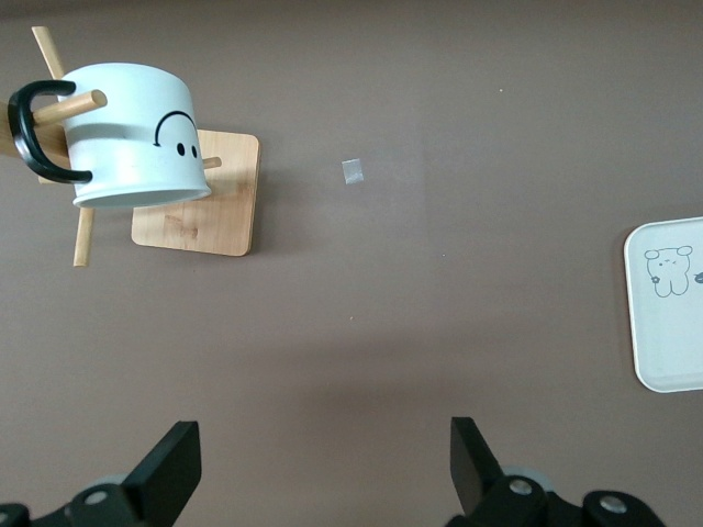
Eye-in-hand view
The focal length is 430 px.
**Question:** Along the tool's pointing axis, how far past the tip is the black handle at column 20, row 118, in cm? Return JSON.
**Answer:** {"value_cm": 9.5}

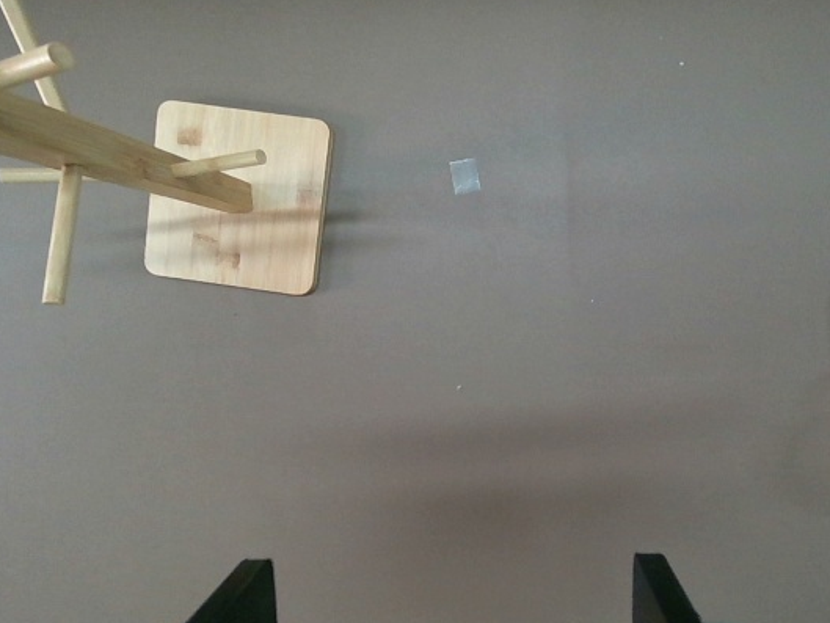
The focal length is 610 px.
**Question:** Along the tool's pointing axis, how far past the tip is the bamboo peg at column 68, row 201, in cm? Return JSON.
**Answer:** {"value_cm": 18.6}

